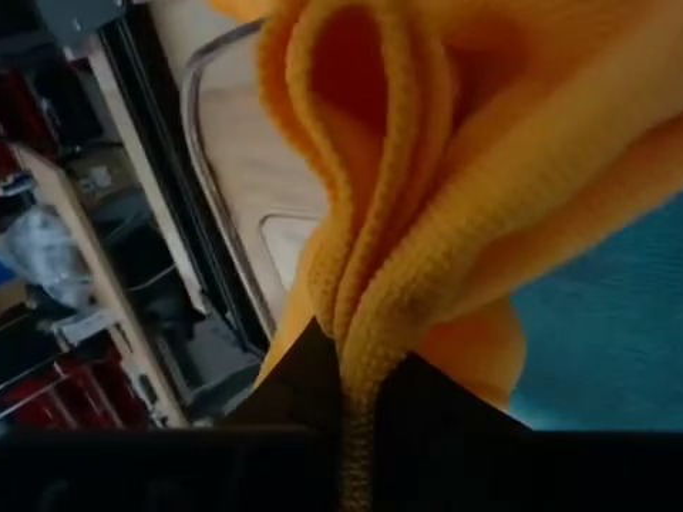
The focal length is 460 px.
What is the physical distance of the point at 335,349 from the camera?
0.084m

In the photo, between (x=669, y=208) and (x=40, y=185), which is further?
(x=40, y=185)

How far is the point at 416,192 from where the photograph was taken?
0.088 meters

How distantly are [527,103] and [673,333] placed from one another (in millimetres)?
105

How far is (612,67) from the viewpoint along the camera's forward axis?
0.089 meters

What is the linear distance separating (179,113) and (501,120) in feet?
1.045

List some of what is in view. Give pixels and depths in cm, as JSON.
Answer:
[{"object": "orange towel", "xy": [350, 354], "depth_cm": 8.3}]

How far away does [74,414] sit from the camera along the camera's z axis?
134.53 inches

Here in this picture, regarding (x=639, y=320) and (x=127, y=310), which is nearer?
(x=639, y=320)

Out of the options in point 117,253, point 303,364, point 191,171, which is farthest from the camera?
point 117,253

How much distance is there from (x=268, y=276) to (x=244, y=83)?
0.532 ft

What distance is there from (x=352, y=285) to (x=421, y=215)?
0.061 feet

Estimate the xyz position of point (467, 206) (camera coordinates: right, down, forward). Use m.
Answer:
(0.023, -0.009, 0.085)

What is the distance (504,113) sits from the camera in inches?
3.71

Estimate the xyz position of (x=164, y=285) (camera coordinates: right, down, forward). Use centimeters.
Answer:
(-78.2, 12.9, 197.8)

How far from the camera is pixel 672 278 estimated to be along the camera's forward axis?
0.471 feet

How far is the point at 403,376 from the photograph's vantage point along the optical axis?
2.91 inches

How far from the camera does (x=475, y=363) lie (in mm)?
121
